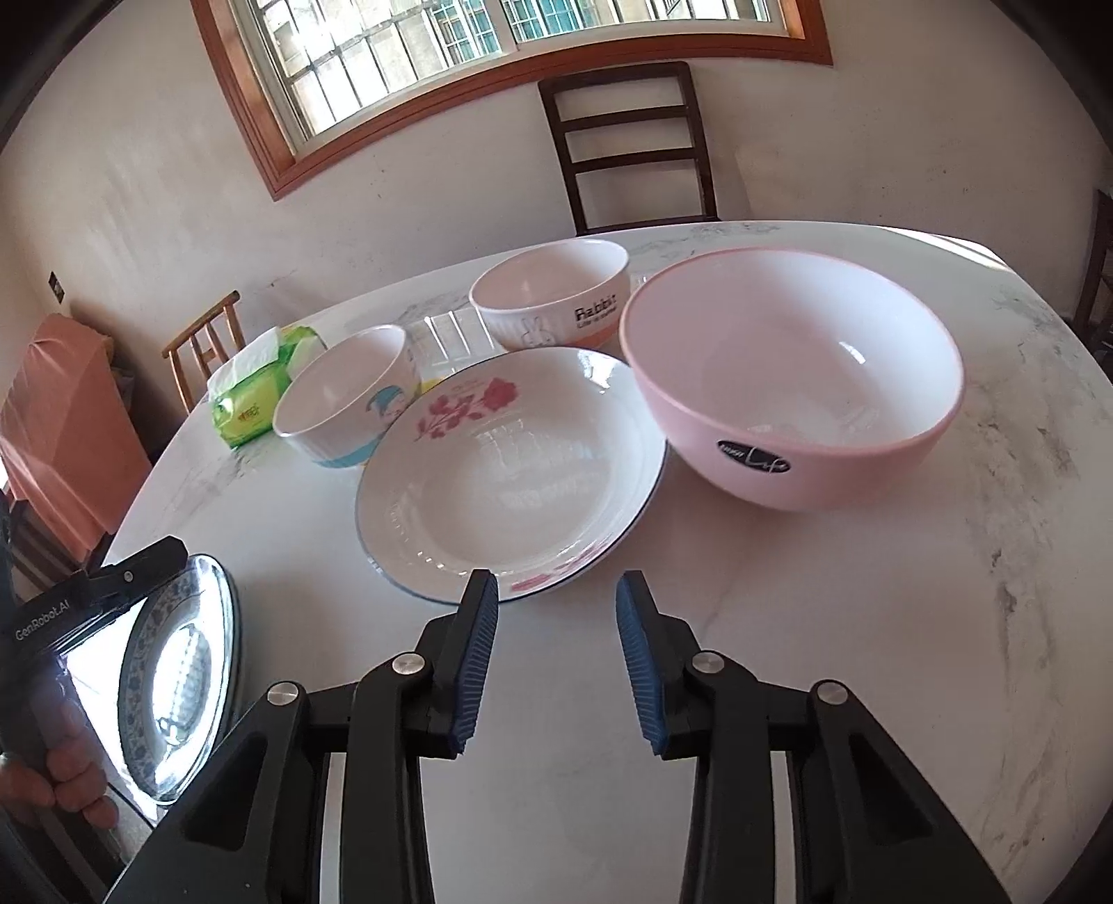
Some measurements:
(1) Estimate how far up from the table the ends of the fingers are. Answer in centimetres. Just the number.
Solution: 5.7
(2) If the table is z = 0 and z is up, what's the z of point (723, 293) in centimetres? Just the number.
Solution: 6.7
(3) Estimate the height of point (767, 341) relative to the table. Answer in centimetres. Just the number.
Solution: 4.6
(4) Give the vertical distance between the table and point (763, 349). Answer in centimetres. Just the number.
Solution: 4.4
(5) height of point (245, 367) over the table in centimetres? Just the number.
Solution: 6.9
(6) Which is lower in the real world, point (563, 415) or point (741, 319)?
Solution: point (563, 415)
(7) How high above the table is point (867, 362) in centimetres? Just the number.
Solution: 4.9
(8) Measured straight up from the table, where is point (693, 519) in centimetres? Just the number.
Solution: 0.0
